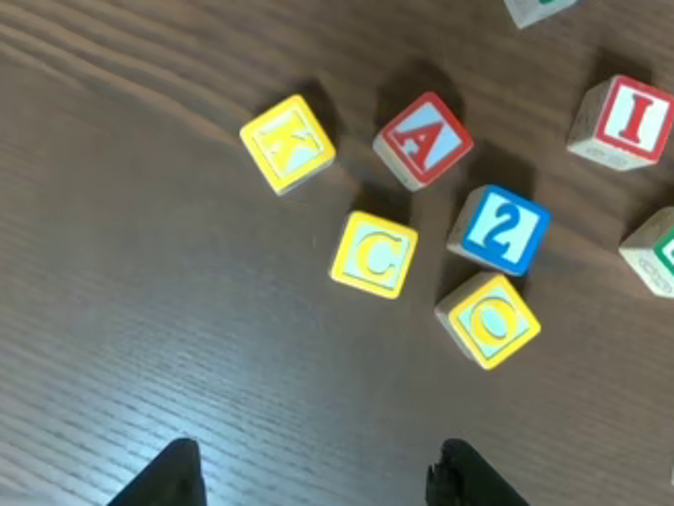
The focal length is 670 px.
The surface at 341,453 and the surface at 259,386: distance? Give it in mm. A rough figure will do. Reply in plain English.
Somewhere around 49 mm.
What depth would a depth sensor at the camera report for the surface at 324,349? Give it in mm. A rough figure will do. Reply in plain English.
305 mm from the camera.
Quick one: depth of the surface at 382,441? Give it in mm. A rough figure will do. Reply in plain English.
It's about 307 mm away.
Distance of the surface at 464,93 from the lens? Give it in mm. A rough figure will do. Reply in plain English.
The depth is 307 mm.
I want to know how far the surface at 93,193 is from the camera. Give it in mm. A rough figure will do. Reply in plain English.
298 mm.
